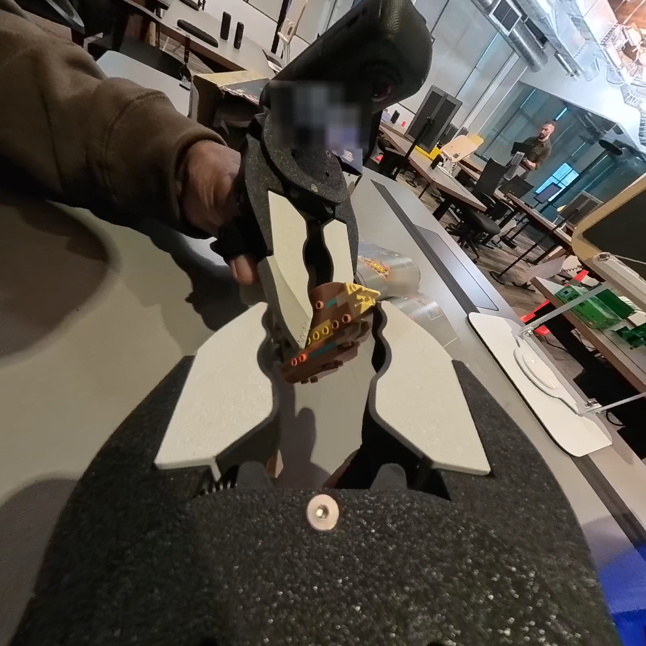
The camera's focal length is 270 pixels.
Query: How far into the scene is pixel 58,174, counting from the camera?
A: 10.4 cm
B: 5.2 cm
C: 20.7 cm
D: 2.6 cm
Result: C
Query: What's the distance from my viewpoint to the assembly near 335,332?
A: 14.9 cm
B: 7.0 cm
C: 31.7 cm
Result: A
Query: Say the depth of pixel 642,107.
A: 687.5 cm
B: 203.7 cm
C: 458.3 cm
D: 305.6 cm
Result: C
Query: How far does pixel 272,405 lie from the point of view of this shot?
A: 10.8 cm
B: 5.2 cm
C: 3.6 cm
D: 7.5 cm
Result: D
Query: distance pixel 120,44 and the assembly near 335,332
A: 219.4 cm
B: 472.3 cm
Result: A
Query: Which sits further from the lens, pixel 7,235 or pixel 120,44?
A: pixel 7,235
B: pixel 120,44
Result: B
Query: How far do you reckon pixel 272,405 is from pixel 7,235?
A: 13.3 cm
B: 48.1 cm
C: 25.3 cm
D: 7.0 cm
Result: C
